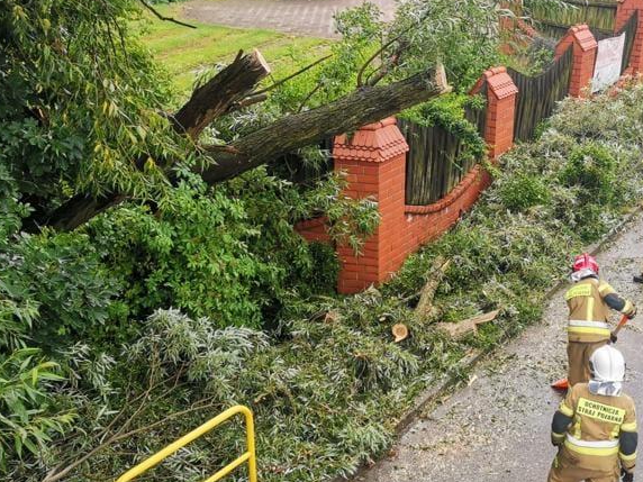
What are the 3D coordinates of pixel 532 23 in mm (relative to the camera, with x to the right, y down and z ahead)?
(3650, -3771, 13902)

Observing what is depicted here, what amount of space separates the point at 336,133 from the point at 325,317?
1.84 metres

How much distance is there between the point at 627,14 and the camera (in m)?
14.7

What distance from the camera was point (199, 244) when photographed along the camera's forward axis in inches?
265

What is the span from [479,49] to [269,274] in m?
3.78

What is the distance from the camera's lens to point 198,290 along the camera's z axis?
6736 millimetres

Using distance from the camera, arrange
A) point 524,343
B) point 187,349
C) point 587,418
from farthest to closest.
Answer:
1. point 524,343
2. point 187,349
3. point 587,418

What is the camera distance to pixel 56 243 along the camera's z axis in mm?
6208

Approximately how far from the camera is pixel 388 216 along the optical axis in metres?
8.17

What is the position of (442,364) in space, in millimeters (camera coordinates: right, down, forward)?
(1071, 1094, 7105)

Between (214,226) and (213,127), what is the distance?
1390 mm

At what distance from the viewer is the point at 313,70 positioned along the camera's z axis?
965 centimetres

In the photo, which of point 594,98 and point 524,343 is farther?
point 594,98

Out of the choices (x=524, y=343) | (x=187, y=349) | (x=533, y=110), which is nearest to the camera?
(x=187, y=349)

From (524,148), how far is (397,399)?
18.0 ft

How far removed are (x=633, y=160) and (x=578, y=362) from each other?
19.2 ft

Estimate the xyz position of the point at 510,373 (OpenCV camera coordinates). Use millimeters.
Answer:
(1712, 1199, 7225)

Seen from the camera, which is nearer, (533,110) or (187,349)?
(187,349)

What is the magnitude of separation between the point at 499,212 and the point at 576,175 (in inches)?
53.2

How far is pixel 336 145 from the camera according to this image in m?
7.92

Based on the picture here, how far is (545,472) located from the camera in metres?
5.96

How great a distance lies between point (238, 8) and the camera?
21.3 metres

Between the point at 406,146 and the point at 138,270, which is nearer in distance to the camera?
the point at 138,270
